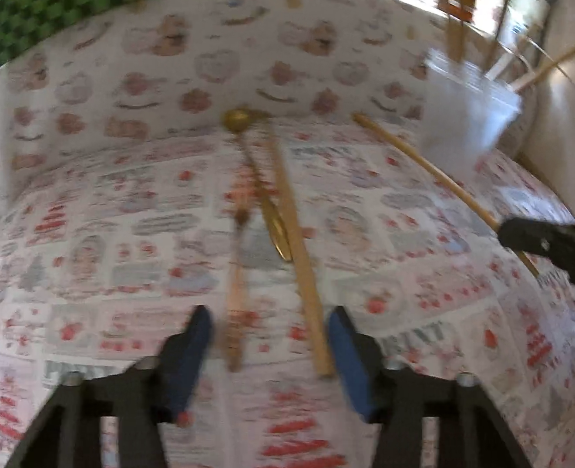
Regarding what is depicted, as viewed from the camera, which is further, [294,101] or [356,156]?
[294,101]

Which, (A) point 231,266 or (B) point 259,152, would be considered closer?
(A) point 231,266

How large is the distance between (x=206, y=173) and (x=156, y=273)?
0.299 ft

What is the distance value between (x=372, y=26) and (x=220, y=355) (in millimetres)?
293

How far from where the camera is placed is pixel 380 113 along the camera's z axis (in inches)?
10.97

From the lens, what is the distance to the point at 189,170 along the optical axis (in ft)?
0.651

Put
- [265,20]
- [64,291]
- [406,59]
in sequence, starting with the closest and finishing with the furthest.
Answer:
[64,291] < [265,20] < [406,59]

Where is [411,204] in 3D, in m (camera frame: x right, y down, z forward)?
(0.094, -0.022, 0.186)

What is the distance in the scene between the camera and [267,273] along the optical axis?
0.470 feet

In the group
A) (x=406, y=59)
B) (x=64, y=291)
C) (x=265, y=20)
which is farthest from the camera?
(x=406, y=59)

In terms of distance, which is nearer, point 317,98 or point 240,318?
point 240,318

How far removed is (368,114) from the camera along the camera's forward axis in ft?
0.910

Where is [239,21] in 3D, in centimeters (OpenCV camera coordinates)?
(-3.5, -17.7, 16.8)

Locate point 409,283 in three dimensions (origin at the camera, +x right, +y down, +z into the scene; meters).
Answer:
(0.072, 0.028, 0.143)

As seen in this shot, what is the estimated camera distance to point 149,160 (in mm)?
208

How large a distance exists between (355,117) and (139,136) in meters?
0.228

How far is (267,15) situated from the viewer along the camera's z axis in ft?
0.558

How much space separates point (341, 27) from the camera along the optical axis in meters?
0.191

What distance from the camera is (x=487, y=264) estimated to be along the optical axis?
6.06 inches

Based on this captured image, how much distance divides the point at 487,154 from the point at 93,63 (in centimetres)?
36.0

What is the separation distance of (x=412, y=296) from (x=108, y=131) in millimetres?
291

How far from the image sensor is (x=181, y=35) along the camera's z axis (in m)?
0.161

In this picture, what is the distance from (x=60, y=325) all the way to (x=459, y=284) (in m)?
0.248
